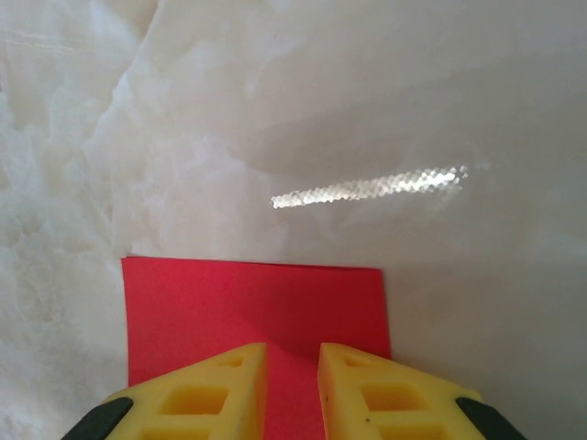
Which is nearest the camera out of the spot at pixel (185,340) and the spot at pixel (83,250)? spot at pixel (185,340)
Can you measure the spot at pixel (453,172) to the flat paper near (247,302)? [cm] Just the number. 6.4
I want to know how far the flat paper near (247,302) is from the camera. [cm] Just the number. 10.2
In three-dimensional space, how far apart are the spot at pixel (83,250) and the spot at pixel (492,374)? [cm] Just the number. 14.4
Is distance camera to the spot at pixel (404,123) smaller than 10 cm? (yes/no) yes
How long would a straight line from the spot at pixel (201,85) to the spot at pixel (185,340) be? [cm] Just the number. 8.1
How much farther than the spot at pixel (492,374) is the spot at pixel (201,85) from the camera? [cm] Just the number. 2.2
